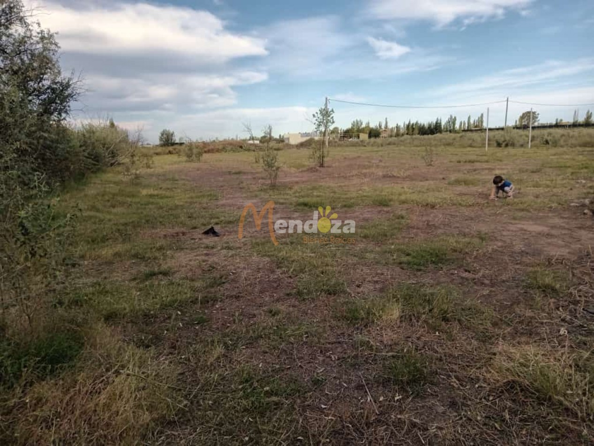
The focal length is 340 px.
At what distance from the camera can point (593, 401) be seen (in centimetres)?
162

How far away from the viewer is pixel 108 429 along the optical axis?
151cm

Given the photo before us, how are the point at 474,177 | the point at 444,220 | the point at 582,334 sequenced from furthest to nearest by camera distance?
the point at 474,177 → the point at 444,220 → the point at 582,334

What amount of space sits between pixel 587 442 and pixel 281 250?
3.15 m

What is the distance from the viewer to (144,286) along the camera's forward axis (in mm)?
3180

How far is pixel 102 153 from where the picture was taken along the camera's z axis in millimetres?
14141

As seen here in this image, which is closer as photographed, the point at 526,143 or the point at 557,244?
the point at 557,244

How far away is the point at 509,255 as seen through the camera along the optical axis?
151 inches

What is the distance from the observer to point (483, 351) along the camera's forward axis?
213 centimetres

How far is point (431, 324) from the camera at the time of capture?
95.8 inches

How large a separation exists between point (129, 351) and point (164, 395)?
0.39m

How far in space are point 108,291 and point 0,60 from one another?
6959mm

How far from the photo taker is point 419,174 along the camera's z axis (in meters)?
11.8

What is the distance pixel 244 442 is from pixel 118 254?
3.27 meters

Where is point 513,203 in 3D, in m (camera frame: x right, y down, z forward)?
(4.16, -0.38, 6.59)

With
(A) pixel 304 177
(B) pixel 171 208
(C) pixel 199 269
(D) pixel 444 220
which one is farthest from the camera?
(A) pixel 304 177

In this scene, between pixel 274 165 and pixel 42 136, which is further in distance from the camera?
pixel 274 165

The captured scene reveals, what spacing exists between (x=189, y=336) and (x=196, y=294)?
2.19 feet

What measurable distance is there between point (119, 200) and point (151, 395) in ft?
23.0

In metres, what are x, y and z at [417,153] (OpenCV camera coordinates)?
(7.76, -4.48, 22.08)

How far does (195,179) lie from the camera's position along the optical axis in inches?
508

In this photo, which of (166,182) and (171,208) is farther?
(166,182)

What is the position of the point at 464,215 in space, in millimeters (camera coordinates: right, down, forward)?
(2884, -133, 5906)
